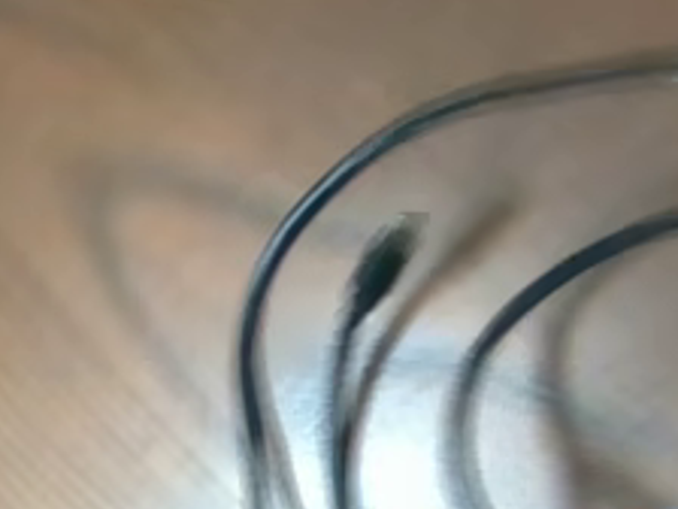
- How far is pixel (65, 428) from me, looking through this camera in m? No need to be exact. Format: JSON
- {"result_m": 0.31}
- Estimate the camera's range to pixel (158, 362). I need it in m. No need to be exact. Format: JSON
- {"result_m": 0.30}
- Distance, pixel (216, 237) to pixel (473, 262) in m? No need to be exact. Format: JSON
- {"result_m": 0.08}
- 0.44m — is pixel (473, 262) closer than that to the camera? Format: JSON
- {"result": true}
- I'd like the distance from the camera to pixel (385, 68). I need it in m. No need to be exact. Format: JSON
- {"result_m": 0.27}
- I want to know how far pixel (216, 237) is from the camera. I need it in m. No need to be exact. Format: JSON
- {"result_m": 0.29}
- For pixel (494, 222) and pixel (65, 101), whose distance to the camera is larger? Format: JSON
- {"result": "pixel (65, 101)"}
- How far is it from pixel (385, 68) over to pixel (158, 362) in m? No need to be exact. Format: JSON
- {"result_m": 0.11}
